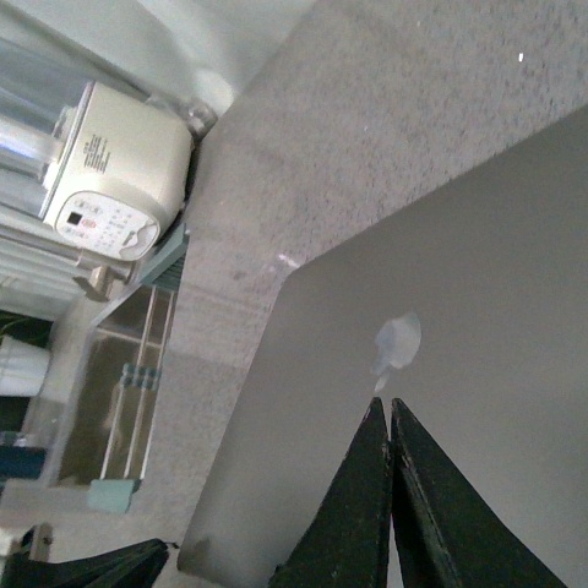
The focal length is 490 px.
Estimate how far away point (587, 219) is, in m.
0.194
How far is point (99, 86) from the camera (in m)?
0.697
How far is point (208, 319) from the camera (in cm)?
53.1
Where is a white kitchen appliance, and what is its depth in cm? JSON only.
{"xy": [43, 141], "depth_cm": 62.7}
